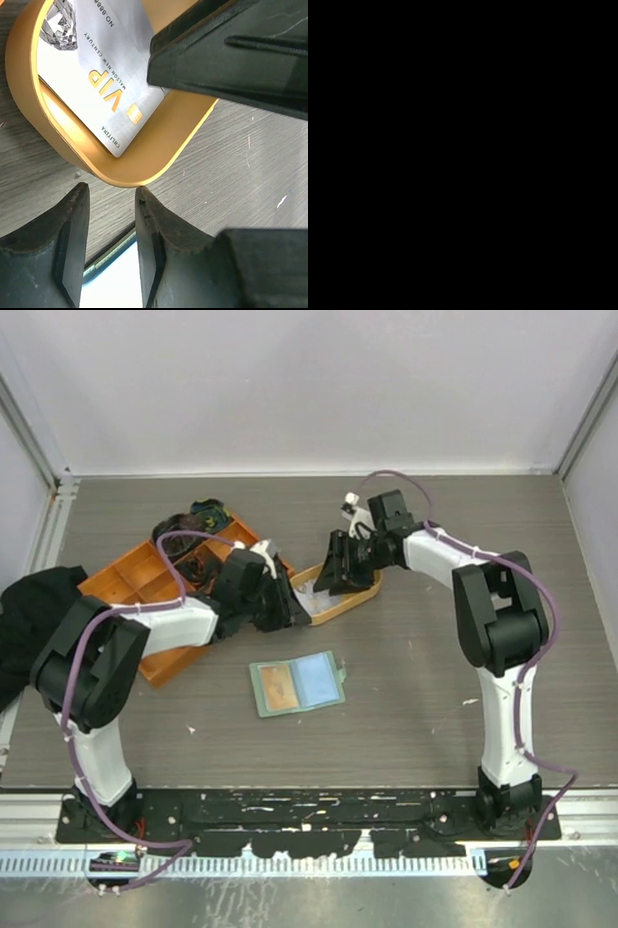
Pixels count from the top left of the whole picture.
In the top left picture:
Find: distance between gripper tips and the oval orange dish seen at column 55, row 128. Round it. roughly 2 in
